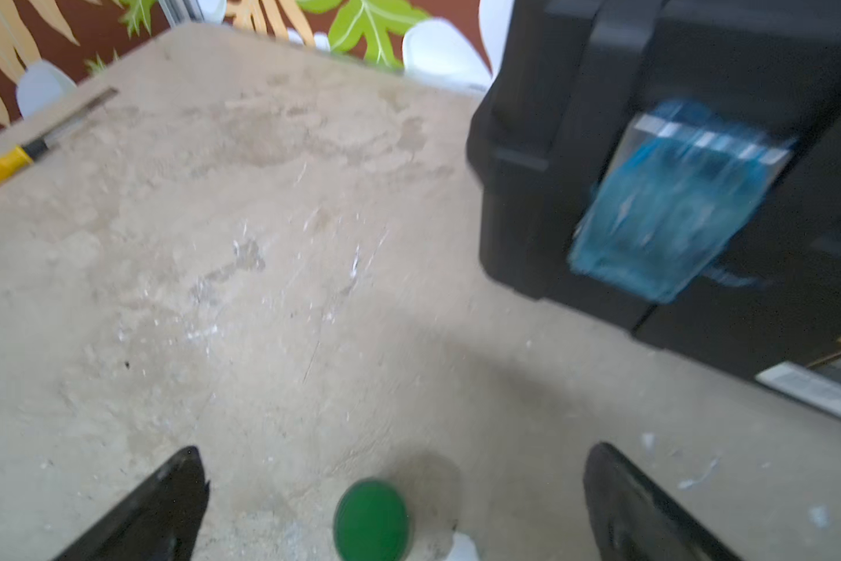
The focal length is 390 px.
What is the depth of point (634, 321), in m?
0.221
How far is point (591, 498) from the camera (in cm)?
9.3
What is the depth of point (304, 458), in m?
0.210
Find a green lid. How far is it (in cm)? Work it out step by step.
Pixel: (370, 519)
Edge pixels: (333, 528), (410, 528)
Size in pixels = 410 - 333 = 77 px
Physical size: about 3.2 cm
Distance = focal length * physical size / size in pixels = 390 * 3.2 / 77 = 16.2 cm
